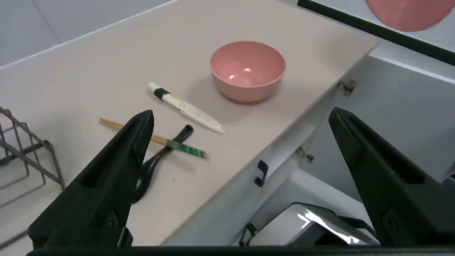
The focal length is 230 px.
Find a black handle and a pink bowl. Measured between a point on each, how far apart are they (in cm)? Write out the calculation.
Black handle: pixel (147, 169), depth ≈ 36.4 cm
Pink bowl: pixel (247, 63), depth ≈ 52.9 cm
Offset across the image ≈ 27.3 cm
Depth offset = 52.9 - 36.4 = 16.5 cm
Distance = √(offset across the image² + depth offset²) = √(27.3² + 16.5²) = 31.9 cm
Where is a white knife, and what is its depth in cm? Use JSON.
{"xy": [187, 109], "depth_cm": 46.5}
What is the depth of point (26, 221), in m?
0.340
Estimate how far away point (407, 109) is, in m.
0.646
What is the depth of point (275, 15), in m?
0.728
